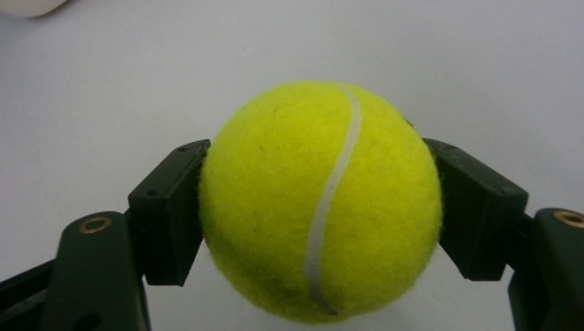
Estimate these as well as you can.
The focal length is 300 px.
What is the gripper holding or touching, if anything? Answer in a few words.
A tennis ball
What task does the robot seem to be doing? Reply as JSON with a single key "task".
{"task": "gripping a tennis ball"}
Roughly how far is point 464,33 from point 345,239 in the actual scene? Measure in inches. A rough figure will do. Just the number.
8
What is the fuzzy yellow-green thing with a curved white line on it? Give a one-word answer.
Ball
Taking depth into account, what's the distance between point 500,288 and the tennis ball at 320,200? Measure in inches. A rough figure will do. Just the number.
6
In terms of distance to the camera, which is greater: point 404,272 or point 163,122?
point 163,122
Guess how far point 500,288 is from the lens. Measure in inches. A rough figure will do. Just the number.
6
